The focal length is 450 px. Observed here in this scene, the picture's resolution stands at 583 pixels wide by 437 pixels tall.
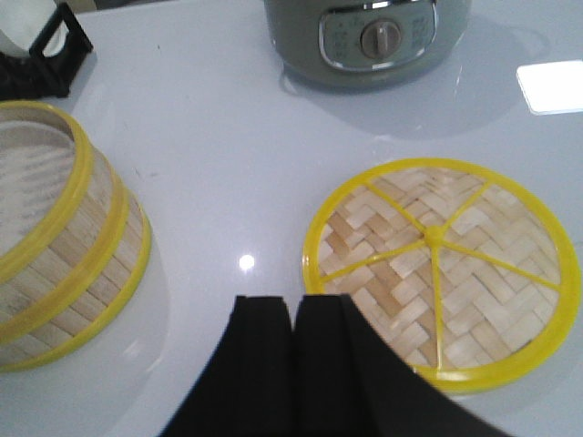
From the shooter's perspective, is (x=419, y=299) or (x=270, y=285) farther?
(x=270, y=285)

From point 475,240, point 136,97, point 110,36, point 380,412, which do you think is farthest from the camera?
point 110,36

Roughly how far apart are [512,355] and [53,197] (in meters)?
0.38

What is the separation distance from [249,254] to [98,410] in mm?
178

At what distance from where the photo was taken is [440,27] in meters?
0.47

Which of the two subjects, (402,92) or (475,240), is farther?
(402,92)

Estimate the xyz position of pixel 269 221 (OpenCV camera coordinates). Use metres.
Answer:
(-0.019, 0.014, 0.450)

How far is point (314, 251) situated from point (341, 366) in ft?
1.01

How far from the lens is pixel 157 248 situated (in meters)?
0.45

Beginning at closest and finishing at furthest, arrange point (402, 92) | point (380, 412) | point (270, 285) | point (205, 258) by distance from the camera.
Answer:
point (380, 412), point (270, 285), point (205, 258), point (402, 92)

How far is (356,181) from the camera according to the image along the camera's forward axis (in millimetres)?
436

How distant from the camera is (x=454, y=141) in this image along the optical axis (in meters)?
0.47

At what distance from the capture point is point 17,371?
0.40m

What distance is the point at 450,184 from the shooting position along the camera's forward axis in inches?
16.10

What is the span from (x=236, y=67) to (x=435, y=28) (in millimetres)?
264

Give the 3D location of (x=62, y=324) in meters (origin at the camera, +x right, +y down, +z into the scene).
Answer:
(-0.185, 0.095, 0.370)

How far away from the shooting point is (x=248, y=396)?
0.260 ft

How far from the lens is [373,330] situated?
0.10m

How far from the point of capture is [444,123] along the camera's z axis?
0.49 meters

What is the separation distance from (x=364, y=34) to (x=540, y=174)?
21.9cm

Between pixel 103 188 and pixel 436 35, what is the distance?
36.8 cm

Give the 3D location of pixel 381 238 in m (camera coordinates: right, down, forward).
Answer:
(0.078, 0.026, 0.378)

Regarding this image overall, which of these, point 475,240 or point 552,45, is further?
point 552,45
